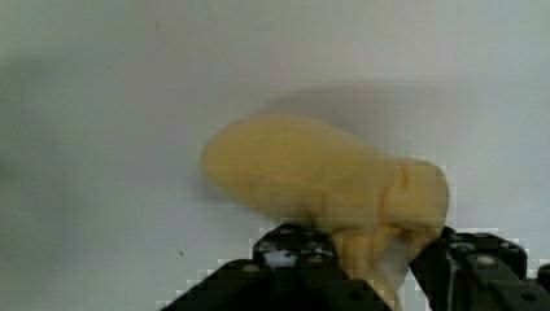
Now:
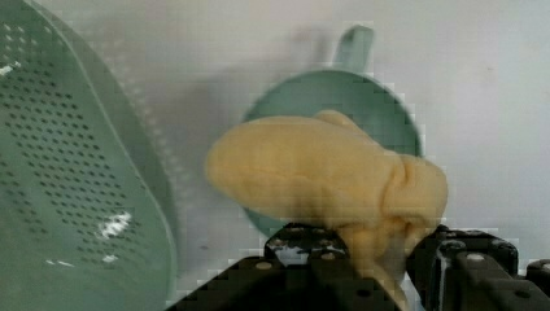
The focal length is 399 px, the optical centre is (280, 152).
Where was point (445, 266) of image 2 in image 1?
on the gripper
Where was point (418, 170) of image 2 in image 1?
moved
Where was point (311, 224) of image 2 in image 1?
moved
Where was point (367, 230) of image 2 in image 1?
moved
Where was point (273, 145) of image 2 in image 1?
moved
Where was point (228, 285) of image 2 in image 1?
on the gripper
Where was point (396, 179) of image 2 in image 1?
moved
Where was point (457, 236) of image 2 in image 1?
on the gripper
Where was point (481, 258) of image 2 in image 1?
on the gripper
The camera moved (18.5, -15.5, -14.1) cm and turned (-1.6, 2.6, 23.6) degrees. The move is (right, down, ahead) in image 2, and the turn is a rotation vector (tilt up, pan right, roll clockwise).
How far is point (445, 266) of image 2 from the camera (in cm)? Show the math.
In image 1: it moves with the camera, so can't triangulate
Depth: about 12.1 cm
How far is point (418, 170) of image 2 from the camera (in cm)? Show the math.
In image 1: it moved, so can't triangulate
Depth: about 13.2 cm
